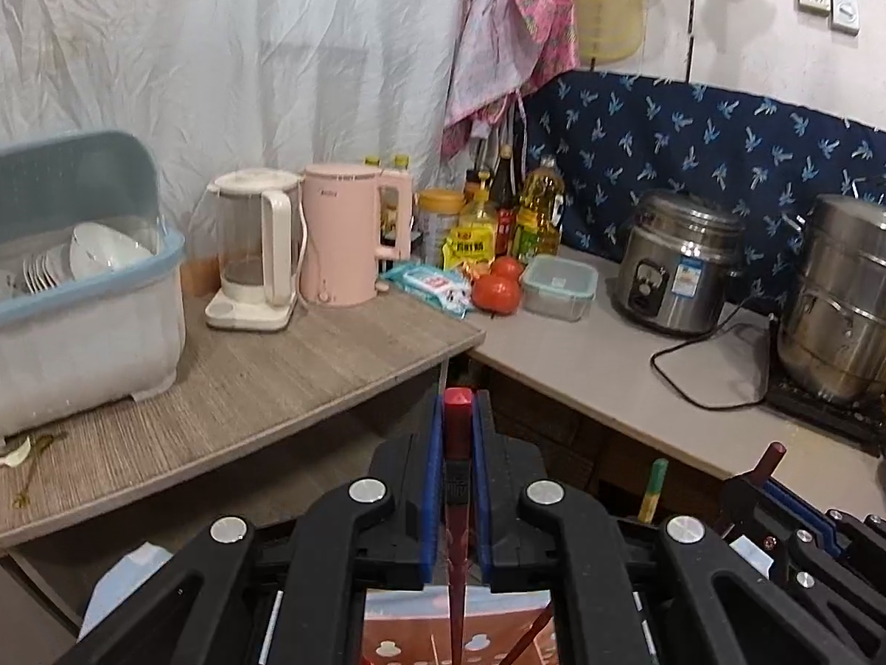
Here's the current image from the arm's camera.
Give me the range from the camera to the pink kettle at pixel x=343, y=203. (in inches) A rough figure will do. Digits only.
28
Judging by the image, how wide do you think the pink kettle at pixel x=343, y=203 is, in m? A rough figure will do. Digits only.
0.18
